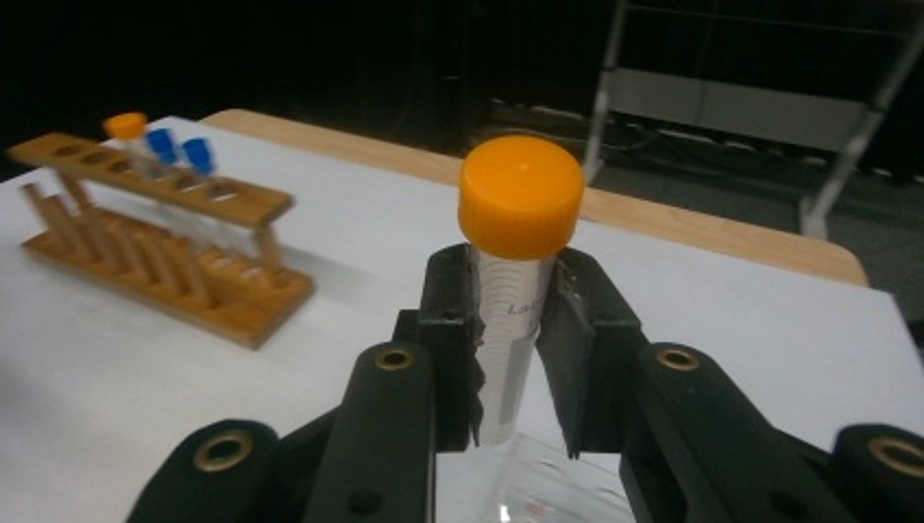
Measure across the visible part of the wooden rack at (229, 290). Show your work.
Real span ≈ 21.4 cm
Edges: (34, 208), (312, 282)
Apparent span = √((312 - 34)² + (282 - 208)²) = 288 px
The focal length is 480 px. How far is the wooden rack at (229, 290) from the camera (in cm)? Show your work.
Depth = focal length · real span / apparent span = 480 · 21.4 / 288 = 35.7 cm
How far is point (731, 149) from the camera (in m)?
1.975
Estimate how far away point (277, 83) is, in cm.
161.5
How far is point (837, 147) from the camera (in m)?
1.436
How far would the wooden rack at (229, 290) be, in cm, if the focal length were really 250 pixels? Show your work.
Depth = focal length · real span / apparent span = 250 · 21.4 / 288 = 18.6 cm
